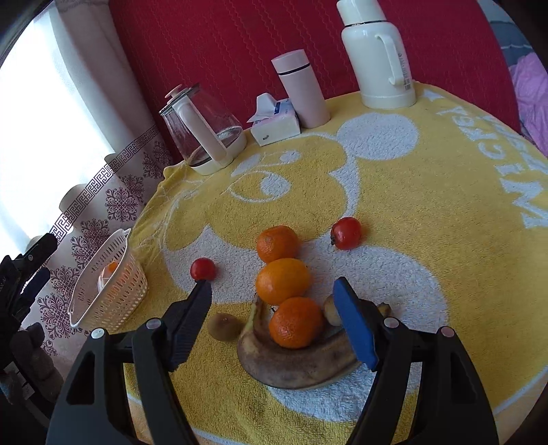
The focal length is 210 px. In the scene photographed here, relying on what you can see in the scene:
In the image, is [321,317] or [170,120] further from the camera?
[170,120]

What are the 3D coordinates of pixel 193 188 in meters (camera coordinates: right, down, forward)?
(-0.167, -0.078, 0.419)

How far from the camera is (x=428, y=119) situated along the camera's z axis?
0.805ft

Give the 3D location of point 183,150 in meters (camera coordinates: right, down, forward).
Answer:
(-0.200, -0.167, 0.421)

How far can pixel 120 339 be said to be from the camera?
63 millimetres

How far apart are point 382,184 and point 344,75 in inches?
24.67

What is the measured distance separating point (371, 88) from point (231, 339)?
18.06 inches

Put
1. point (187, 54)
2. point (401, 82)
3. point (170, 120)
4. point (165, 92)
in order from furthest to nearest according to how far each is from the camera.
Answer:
point (165, 92)
point (187, 54)
point (170, 120)
point (401, 82)

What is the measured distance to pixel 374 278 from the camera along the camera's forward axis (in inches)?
5.97

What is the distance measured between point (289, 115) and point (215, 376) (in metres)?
0.409

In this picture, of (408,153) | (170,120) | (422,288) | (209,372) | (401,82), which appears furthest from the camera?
(170,120)

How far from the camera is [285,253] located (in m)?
0.182

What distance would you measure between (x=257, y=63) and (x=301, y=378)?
2.826 ft

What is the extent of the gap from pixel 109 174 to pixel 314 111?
25.67 inches

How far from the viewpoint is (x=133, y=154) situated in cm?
66.3

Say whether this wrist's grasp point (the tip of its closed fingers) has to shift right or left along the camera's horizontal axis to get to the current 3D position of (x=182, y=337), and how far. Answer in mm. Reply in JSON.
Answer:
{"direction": "left", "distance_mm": 38}

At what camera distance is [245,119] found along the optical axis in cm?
76.1

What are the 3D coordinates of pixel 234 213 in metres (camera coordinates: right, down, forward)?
(-0.055, -0.017, 0.297)

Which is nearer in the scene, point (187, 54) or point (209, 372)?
point (209, 372)

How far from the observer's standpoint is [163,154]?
34.15 inches

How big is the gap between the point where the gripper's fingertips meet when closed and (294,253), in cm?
6.1

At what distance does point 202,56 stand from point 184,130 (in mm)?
534

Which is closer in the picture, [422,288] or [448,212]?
[422,288]

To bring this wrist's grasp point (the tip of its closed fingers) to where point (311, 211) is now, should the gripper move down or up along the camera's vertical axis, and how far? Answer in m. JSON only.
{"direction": "up", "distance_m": 0.052}

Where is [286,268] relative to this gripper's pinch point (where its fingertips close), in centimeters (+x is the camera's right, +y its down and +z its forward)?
(0.9, -0.3, 3.0)

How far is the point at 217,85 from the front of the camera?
0.684 m

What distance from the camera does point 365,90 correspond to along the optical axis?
33.3 centimetres
